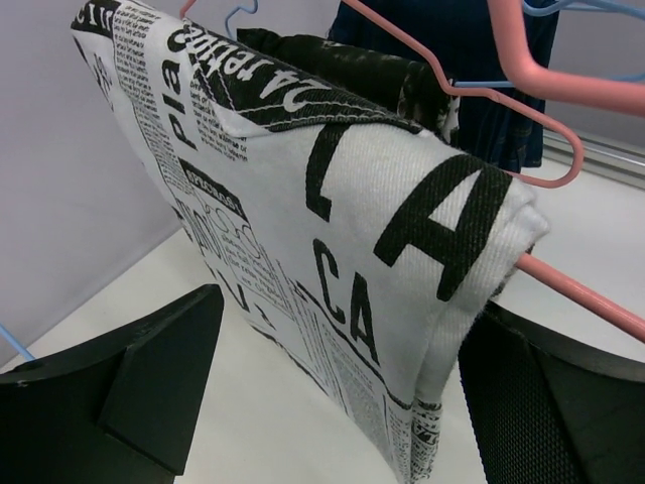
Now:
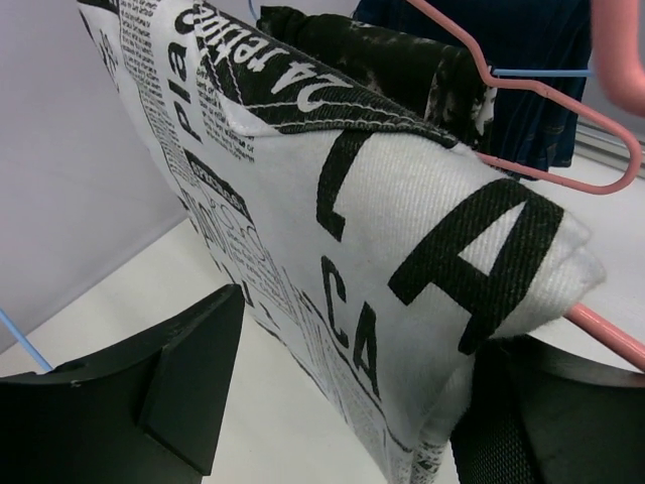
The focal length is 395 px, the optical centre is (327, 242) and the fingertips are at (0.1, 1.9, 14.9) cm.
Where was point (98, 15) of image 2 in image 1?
[92, 40]
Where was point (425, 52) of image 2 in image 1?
[392, 68]
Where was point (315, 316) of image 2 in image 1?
[311, 303]
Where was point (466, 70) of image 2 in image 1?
[429, 83]
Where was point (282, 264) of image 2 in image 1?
[277, 258]
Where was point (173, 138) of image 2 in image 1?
[168, 149]
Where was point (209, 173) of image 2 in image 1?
[203, 179]
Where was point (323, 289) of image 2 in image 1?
[316, 272]
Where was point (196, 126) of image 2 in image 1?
[190, 135]
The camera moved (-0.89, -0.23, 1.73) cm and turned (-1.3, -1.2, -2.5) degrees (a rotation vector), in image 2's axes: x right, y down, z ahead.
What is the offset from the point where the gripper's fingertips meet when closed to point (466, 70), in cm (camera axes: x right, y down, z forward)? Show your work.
In image 1: (429, 83)
Lens distortion: small
With the camera's turn undone = (429, 83) rotated by (1.3, 1.2, 2.5) degrees = (446, 76)
Disparity in x = 446 - 466 = -20 px
Pixels from centre = 446 - 327 = 119 px
Depth = (focal length * move right - pixels from centre * move ahead) / disparity = (395 * (-0.89) - 119 * 1.73) / (-20) = (-351.55 - 205.87) / (-20) = -557.42 / (-20) = 27.9 cm
Right of the camera: about 9.9 cm
Down from the camera: about -12.3 cm
From the fingertips = (right, down, depth) - fingertips = (9.9, -12.3, 27.9) - (0.1, 1.9, 14.9) = (9.8, -14.2, 13.0) cm
Between the fingers? no
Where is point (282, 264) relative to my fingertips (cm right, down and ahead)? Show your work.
In image 1: (277, 258)
Lens distortion: too large to triangulate
Depth: about 16.0 cm
Right of the camera = (x - centre x) * depth / focal length = (282 - 327) * 16.0 / 395 = -1.8 cm
Down from the camera = (y - centre y) * depth / focal length = (264 - 242) * 16.0 / 395 = 0.9 cm
From the fingertips = (right, down, depth) - fingertips = (-1.8, 0.9, 16.0) - (0.1, 1.9, 14.9) = (-1.9, -1.0, 1.1) cm
Between the fingers? maybe
